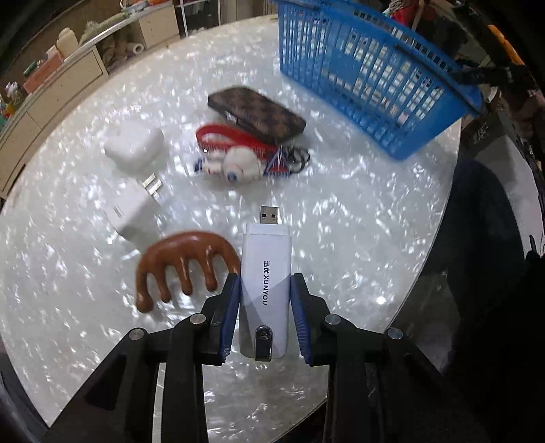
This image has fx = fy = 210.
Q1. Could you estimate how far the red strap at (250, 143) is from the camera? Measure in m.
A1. 0.187 meters

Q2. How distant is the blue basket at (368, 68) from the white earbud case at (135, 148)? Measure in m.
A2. 0.248 meters

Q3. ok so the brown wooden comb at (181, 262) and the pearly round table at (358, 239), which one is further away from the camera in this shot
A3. The pearly round table

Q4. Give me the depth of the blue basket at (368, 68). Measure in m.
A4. 0.147 meters

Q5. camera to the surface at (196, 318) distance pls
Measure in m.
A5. 0.076 meters

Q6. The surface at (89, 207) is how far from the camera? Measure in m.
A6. 0.177 meters

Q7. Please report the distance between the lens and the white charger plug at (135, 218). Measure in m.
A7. 0.150 meters

